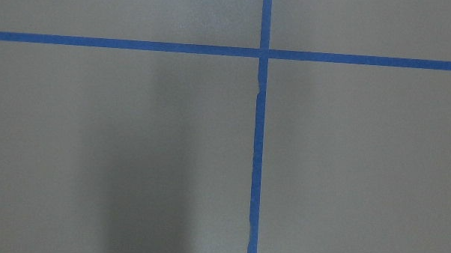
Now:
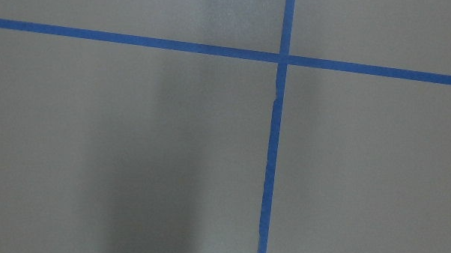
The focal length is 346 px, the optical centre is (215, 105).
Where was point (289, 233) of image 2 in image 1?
[279, 220]
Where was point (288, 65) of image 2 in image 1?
[269, 59]
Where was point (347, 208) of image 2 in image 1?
[333, 193]
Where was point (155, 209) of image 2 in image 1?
[148, 206]
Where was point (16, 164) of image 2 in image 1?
[12, 170]
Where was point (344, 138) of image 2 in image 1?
[327, 126]
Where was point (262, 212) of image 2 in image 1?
[252, 202]
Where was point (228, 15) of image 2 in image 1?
[209, 14]
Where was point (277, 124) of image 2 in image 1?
[261, 117]
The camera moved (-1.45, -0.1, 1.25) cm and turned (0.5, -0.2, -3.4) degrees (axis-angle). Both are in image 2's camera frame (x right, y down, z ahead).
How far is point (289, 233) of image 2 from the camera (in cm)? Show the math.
Match in image 1: (279, 220)
Lens distortion: small
Without the rotation = (279, 220) rotated by (-0.5, 0.2, 3.4) degrees = (273, 227)
Shift in x = 273 - 289 = -16 px
Pixels from centre = 273 - 215 = 58 px
Depth = (focal length * move right - pixels from centre * move ahead) / shift = (346 * (-1.45) - 58 * 1.25) / (-16) = (-501.7 - 72.5) / (-16) = -574.2 / (-16) = 35.9 cm
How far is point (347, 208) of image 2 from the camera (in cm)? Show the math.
Match in image 1: (333, 193)
Lens distortion: small
Without the rotation = (333, 193) rotated by (-0.5, 0.2, 3.4) degrees = (329, 203)
Shift in x = 329 - 347 = -18 px
Pixels from centre = 329 - 215 = 114 px
Depth = (focal length * move right - pixels from centre * move ahead) / shift = (346 * (-1.45) - 114 * 1.25) / (-18) = (-501.7 - 142.5) / (-18) = -644.2 / (-18) = 35.8 cm
